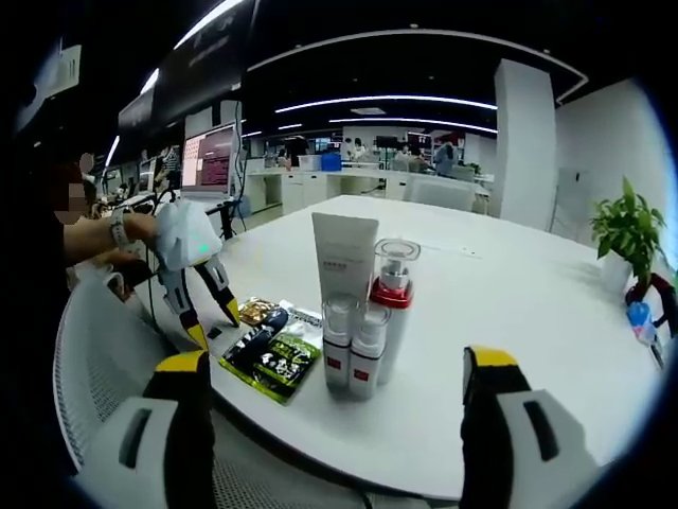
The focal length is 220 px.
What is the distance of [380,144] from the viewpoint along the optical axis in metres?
4.778

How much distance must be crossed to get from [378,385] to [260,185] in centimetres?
393.3

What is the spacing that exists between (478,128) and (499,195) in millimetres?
3199

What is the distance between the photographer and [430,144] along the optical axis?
423.6 cm

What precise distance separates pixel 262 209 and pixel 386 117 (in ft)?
12.400

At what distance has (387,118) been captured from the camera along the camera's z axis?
15.472 feet

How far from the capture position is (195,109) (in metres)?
0.455

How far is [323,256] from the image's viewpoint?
203 mm

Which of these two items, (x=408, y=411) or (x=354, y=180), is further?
(x=354, y=180)

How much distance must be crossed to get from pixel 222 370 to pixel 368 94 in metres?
5.218

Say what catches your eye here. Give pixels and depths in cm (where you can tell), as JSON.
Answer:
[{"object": "potted plant", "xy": [629, 228]}, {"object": "red collar", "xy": [393, 302], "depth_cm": 17.8}, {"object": "white tube", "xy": [344, 255], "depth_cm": 19.4}, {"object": "sachets", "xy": [270, 358], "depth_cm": 25.9}]

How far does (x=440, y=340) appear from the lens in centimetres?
28.3

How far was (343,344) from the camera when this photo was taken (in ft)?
0.606

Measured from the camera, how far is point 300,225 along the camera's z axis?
77.1cm

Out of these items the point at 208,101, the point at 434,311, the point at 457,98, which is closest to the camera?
the point at 434,311

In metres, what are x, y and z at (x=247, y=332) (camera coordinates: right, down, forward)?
(-0.135, 0.119, 0.303)

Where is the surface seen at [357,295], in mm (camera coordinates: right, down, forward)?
(19, 38, 199)

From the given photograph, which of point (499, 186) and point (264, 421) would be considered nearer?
point (264, 421)
